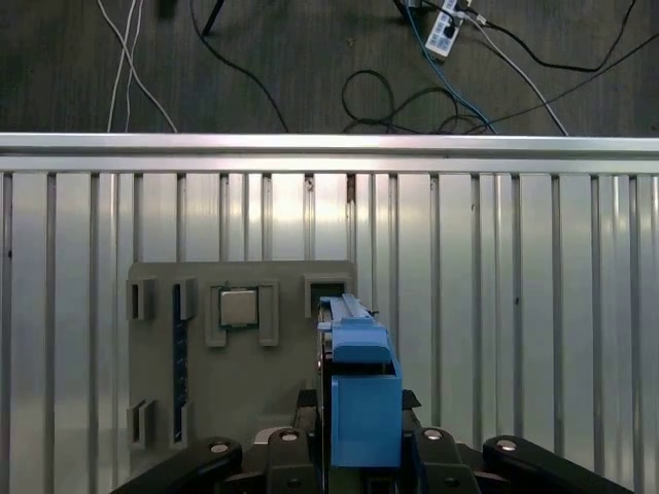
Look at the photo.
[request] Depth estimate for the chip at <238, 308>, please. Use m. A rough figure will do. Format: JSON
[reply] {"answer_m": 0.36}
